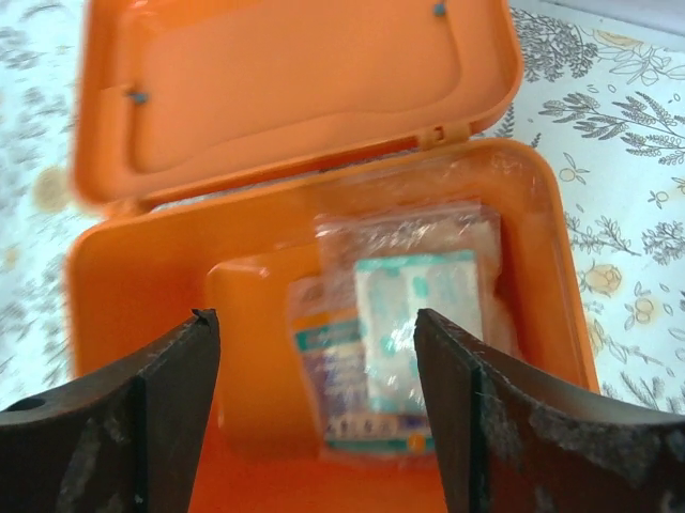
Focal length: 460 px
### In this image, which is closer: the spot at 79,297 or the spot at 397,337? Return JSON.
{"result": "spot at 79,297"}

### Could you check which is nearer to the camera, the spot at 643,111 or the spot at 501,388? Return JSON.
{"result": "spot at 501,388"}

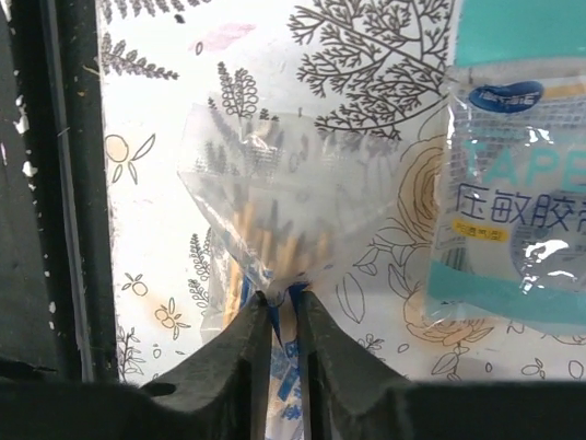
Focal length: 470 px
### In this image, which is closer: the spot at 122,153 or the spot at 563,263? Return JSON.
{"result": "spot at 563,263"}

